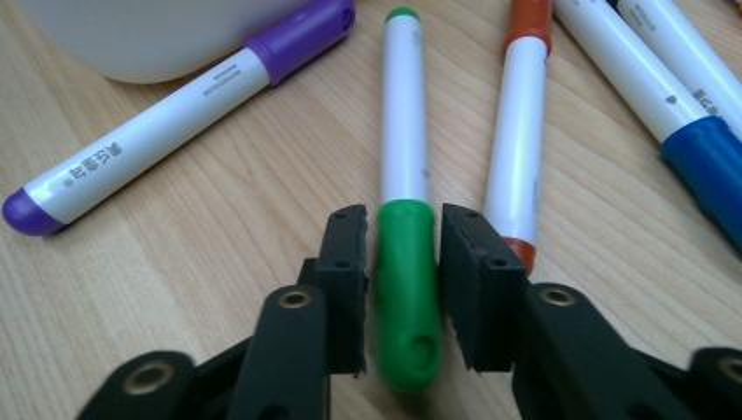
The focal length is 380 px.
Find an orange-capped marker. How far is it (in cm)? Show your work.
Pixel: (517, 132)
Edge pixels: (495, 134), (540, 137)
Size in the image = sqrt((540 - 495)^2 + (137 - 134)^2) = 45 px
Physical size: about 1.4 cm
Depth = focal length * physical size / size in the image = 380 * 1.4 / 45 = 11.8 cm
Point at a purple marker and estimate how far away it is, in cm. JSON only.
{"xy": [174, 112], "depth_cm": 12.3}
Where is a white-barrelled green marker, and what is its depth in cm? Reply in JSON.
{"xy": [403, 289], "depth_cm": 8.0}
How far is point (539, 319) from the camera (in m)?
0.06
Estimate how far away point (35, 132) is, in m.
0.14
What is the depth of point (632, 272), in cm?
11.1
